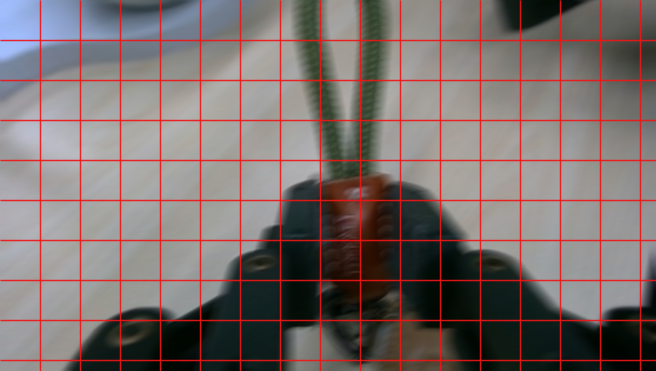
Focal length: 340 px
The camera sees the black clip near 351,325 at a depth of 11 cm.
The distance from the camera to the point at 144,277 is 14 cm.
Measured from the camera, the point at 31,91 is 18 cm away.
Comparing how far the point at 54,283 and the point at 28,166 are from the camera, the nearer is the point at 54,283.
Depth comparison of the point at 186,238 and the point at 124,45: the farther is the point at 124,45.
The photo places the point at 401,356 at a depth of 10 cm.
